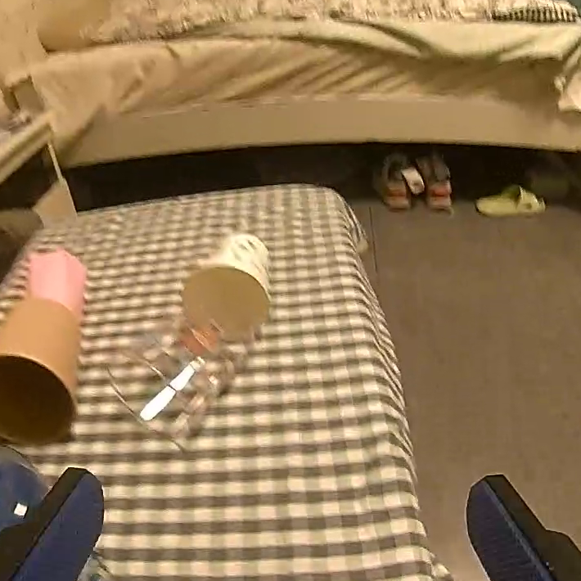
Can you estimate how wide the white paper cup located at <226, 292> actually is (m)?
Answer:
0.06 metres
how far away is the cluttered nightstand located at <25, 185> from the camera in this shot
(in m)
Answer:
1.31 metres
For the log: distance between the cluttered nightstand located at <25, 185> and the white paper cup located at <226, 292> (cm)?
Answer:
124 centimetres
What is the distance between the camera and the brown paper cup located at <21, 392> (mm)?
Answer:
368 millimetres
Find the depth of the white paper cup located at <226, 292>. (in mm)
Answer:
392 millimetres
